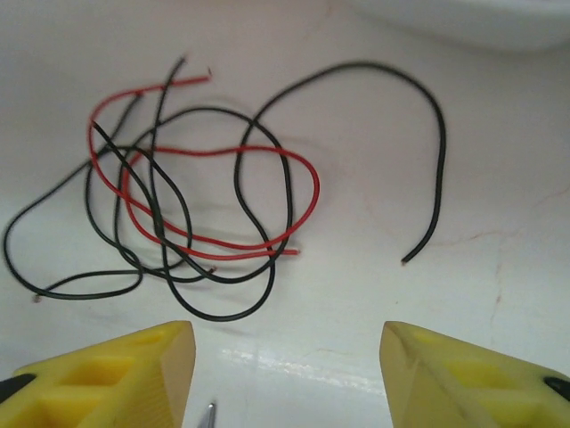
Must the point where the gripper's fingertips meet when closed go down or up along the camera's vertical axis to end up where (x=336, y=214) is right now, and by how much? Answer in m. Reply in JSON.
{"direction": "up", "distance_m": 0.033}

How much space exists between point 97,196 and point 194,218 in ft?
0.29

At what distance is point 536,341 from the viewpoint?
17.7 cm

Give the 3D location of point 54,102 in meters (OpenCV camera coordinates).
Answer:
(-0.185, -0.090, 0.280)

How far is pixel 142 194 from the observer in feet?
0.83

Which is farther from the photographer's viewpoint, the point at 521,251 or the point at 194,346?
the point at 521,251

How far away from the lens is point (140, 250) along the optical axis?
254 mm

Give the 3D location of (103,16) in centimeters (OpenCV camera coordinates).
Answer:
(-13.7, -15.0, 26.4)

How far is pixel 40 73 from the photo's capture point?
11.23 inches

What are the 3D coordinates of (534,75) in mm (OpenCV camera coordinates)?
(128, -70, 176)

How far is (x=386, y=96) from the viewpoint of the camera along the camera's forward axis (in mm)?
199

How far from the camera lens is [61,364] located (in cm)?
6.8

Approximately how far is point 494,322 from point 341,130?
0.13 metres

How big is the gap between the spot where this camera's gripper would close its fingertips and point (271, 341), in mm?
137

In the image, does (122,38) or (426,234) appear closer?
(426,234)

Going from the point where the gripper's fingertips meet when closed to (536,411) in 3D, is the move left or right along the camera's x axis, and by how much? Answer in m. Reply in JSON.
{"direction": "right", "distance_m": 0.041}

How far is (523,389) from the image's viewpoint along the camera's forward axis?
60mm

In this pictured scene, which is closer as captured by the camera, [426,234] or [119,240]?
[426,234]

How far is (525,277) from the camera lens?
17.8 cm

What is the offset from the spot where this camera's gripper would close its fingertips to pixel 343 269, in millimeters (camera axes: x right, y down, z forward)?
(34, -1, 114)

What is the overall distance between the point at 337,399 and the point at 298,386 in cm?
2.5

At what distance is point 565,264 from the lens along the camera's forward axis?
173 mm

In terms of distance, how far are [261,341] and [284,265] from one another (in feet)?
0.17

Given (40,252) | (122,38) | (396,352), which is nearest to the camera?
(396,352)

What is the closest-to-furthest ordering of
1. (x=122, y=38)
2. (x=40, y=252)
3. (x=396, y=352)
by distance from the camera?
(x=396, y=352) → (x=122, y=38) → (x=40, y=252)

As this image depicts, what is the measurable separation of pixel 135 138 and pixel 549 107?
10.03 inches

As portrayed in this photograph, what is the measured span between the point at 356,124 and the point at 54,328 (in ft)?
0.93
